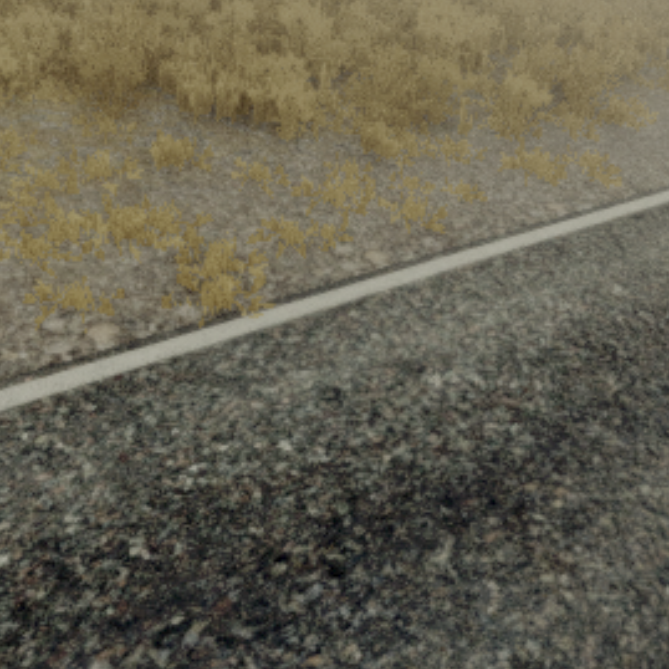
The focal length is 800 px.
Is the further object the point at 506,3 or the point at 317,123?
the point at 506,3

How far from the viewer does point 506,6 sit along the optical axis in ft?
36.9

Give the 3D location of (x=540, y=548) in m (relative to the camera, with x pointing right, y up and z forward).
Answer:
(1.16, -1.20, 4.32)

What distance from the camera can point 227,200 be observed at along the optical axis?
22.3ft

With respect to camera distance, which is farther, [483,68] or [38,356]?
[483,68]

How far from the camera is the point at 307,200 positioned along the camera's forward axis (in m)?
7.06

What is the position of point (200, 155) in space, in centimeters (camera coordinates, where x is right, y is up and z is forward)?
(-117, 157, 725)

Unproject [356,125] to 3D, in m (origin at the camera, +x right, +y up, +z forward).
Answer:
(0.24, 2.07, 8.10)

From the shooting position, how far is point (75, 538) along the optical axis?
389 cm

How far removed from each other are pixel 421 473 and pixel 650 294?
319 centimetres

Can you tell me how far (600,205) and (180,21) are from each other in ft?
15.4

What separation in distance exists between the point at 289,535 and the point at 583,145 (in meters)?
6.77

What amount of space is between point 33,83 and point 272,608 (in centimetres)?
586

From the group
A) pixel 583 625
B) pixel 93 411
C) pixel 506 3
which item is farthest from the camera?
pixel 506 3

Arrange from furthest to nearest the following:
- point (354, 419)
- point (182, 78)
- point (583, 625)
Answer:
point (182, 78) → point (354, 419) → point (583, 625)

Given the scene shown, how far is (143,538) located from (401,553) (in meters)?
1.32

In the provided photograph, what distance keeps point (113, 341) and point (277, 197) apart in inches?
92.4

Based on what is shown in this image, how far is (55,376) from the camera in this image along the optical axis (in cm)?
474

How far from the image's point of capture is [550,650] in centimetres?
384

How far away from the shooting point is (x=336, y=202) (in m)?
7.04

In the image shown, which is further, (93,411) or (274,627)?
(93,411)

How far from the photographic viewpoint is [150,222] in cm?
627

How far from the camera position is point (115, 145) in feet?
23.2
